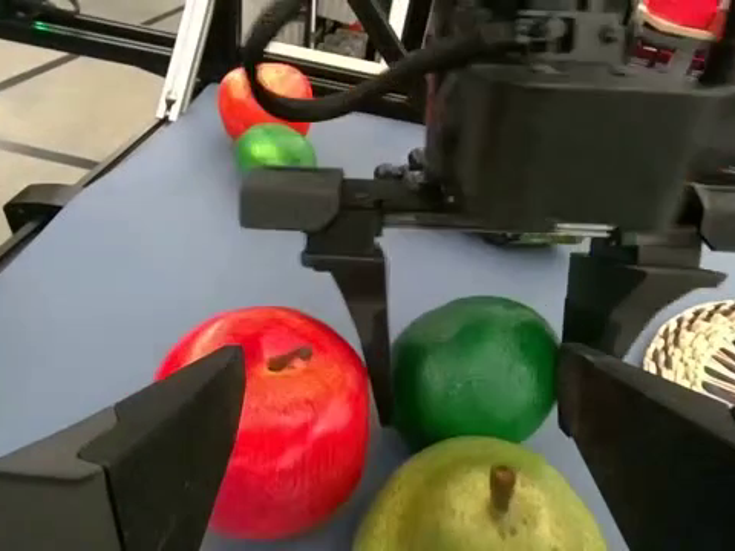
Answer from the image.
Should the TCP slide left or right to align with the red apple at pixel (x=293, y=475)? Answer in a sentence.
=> Aligning the TCP with the red apple at pixel (x=293, y=475) requires a shift to the left.
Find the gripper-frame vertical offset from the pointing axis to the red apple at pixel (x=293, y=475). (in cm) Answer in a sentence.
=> The up/down offset of the red apple at pixel (x=293, y=475) from the tool axis, in the tool frame, is 5.4 centimetres down.
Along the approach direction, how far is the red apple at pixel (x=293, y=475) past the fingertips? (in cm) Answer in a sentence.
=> In the gripper's forward direction, the gap from the tips to the red apple at pixel (x=293, y=475) measures 2.4 centimetres.
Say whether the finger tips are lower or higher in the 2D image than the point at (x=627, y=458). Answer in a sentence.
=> In the 2D image, the finger tips appear higher than the point at (x=627, y=458).
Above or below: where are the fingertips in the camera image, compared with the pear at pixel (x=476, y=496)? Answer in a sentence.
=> In the camera image, the fingertips are above the pear at pixel (x=476, y=496).
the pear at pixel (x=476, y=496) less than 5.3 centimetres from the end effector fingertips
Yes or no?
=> Yes.
